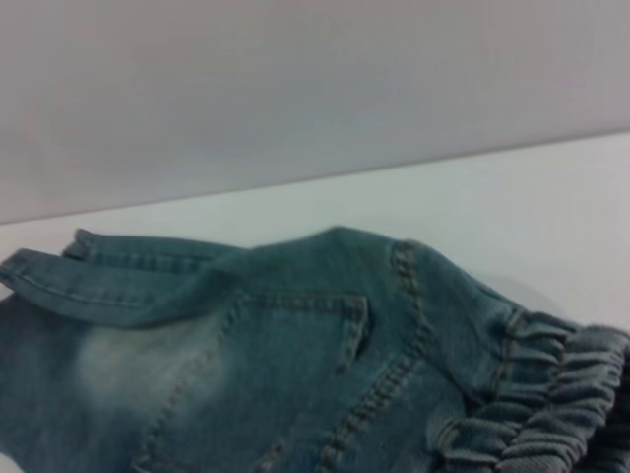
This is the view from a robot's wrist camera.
**Question:** From this vantage point, how far off is the spot at pixel column 36, row 213?
A. 61 centimetres
B. 116 centimetres
C. 424 centimetres
D. 222 centimetres
**Answer:** A. 61 centimetres

**Question:** which one is more distant the spot at pixel column 611, row 220 or the spot at pixel column 341, row 89
A. the spot at pixel column 611, row 220
B. the spot at pixel column 341, row 89
**Answer:** B. the spot at pixel column 341, row 89

**Question:** Checking: how far is the spot at pixel column 606, row 282 from the spot at pixel column 611, row 220?
A. 4 centimetres
B. 2 centimetres
**Answer:** A. 4 centimetres

**Question:** The spot at pixel column 570, row 224 from the spot at pixel column 286, row 44, distance?
A. 33 centimetres
B. 19 centimetres
**Answer:** B. 19 centimetres

**Question:** Please tell me the depth of the spot at pixel column 570, row 224 as seen from the camera.
A. 128 centimetres
B. 50 centimetres
C. 31 centimetres
D. 80 centimetres
**Answer:** C. 31 centimetres

**Question:** How far off is the spot at pixel column 286, row 44 from whoever took this picture?
A. 9 centimetres
B. 35 centimetres
C. 18 centimetres
**Answer:** B. 35 centimetres

